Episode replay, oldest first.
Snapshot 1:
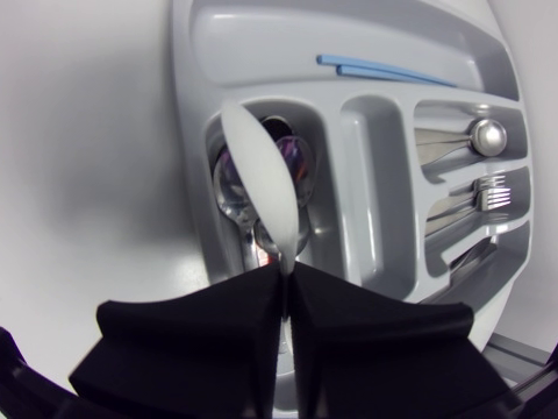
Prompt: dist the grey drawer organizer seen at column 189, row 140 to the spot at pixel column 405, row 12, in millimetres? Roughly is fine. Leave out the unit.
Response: 193

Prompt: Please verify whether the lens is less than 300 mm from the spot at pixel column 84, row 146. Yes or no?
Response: Yes

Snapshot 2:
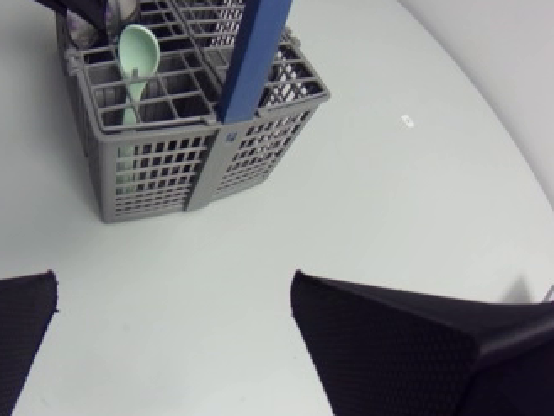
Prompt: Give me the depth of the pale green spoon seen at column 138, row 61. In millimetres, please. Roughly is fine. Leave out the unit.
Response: 189

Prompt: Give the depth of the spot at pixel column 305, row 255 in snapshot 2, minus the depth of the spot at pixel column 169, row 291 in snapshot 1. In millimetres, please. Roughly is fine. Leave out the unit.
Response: 182

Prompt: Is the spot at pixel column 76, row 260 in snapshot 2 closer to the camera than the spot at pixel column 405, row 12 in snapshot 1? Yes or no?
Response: No

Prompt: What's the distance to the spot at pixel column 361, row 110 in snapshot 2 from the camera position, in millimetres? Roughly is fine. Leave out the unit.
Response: 438

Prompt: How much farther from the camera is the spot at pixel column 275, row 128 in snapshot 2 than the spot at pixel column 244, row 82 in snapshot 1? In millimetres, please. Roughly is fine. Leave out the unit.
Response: 99

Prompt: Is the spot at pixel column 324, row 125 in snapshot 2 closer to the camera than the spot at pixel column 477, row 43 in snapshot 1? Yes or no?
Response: No

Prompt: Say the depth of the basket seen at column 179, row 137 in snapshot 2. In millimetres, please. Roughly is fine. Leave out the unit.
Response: 192

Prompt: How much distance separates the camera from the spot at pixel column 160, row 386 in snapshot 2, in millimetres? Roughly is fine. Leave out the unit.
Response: 234

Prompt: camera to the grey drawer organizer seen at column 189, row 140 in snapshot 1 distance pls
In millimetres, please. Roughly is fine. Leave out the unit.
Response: 111

